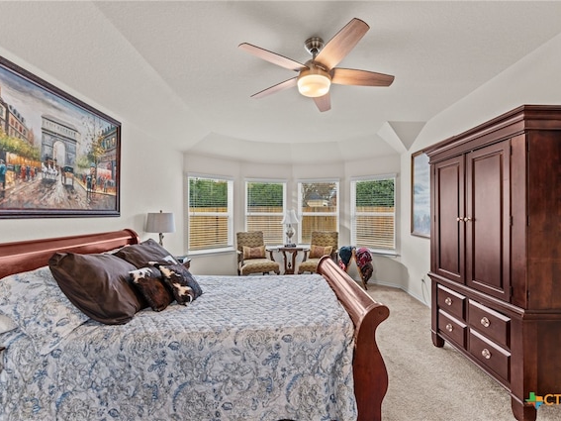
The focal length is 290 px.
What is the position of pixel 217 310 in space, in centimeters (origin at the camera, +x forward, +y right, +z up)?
(200, -43, -69)

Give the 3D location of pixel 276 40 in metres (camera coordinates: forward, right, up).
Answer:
(2.29, -0.03, 1.35)

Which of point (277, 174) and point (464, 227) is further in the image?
point (277, 174)

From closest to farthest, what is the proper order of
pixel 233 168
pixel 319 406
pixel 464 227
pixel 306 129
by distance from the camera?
pixel 319 406, pixel 464 227, pixel 306 129, pixel 233 168

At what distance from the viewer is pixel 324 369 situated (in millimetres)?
1575

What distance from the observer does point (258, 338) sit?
5.28 ft

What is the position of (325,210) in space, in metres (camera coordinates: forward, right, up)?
(5.98, 0.94, 0.00)

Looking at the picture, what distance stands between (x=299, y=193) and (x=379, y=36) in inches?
159

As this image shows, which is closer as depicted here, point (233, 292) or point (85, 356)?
point (85, 356)

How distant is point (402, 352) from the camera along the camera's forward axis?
2700 millimetres

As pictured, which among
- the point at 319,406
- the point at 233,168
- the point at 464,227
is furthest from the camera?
the point at 233,168

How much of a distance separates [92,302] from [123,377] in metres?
0.47

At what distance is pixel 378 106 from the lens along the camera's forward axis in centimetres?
364

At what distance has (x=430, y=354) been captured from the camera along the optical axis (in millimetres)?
2639

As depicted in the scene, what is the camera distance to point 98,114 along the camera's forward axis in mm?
2819

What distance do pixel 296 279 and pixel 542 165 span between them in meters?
2.08

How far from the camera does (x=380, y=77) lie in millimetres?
2221

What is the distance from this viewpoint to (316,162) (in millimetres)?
5947

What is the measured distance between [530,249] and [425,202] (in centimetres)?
249

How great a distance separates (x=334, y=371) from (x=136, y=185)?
311cm

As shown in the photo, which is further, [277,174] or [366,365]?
[277,174]

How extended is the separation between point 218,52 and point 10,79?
1.41 meters

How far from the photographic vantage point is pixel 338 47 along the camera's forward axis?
1899mm
